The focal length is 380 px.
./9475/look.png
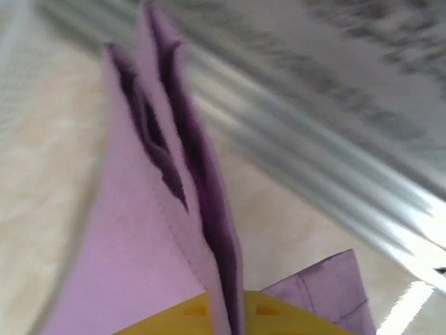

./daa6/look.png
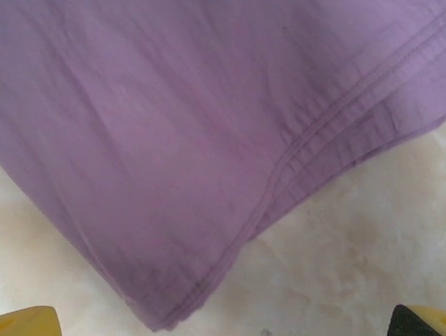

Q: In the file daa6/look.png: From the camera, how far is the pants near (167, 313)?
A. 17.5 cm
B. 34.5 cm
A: A. 17.5 cm
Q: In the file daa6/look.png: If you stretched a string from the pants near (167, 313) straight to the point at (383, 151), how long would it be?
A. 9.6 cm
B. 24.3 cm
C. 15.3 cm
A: C. 15.3 cm
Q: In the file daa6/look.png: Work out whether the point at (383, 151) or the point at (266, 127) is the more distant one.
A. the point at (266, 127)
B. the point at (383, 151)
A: B. the point at (383, 151)
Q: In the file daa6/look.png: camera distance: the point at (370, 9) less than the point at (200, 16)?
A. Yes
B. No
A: B. No
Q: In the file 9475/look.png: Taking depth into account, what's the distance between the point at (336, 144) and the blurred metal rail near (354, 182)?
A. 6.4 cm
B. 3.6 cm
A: B. 3.6 cm
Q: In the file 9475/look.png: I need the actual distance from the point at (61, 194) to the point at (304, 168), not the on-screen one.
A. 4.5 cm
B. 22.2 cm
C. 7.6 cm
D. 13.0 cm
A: B. 22.2 cm
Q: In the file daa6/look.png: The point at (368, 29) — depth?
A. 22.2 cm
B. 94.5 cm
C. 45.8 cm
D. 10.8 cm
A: A. 22.2 cm
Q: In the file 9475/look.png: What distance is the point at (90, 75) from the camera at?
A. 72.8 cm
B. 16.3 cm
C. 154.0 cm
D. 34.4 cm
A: D. 34.4 cm
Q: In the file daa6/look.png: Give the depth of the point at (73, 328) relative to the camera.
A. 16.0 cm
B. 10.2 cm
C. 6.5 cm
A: A. 16.0 cm
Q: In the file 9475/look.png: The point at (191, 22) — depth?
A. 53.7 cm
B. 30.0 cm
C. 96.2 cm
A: B. 30.0 cm
